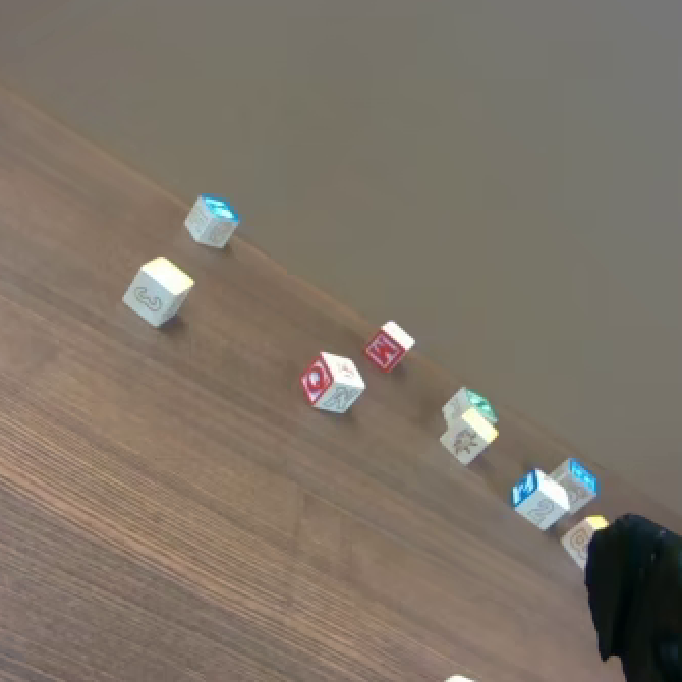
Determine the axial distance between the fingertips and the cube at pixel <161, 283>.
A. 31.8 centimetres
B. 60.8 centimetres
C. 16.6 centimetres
A. 31.8 centimetres
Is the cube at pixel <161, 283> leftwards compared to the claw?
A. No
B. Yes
B. Yes
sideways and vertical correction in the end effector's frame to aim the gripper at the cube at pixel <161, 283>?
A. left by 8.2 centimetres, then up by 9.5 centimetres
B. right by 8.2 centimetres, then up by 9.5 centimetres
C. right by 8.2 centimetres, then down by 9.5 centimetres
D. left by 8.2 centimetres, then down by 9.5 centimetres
D. left by 8.2 centimetres, then down by 9.5 centimetres
